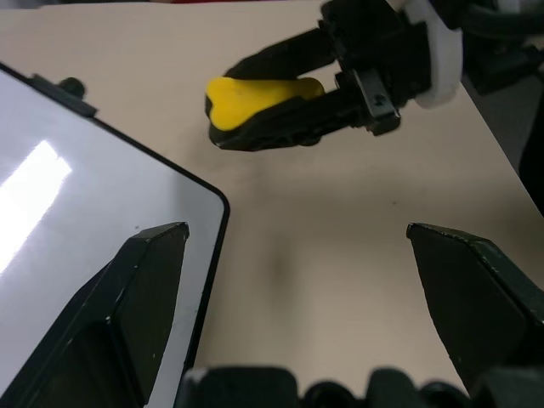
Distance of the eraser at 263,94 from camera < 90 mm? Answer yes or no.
no
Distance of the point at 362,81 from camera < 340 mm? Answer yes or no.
yes
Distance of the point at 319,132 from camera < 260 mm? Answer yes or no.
yes
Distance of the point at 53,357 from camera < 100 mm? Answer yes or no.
yes
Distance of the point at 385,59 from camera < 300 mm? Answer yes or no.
yes
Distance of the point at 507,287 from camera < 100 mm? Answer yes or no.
yes
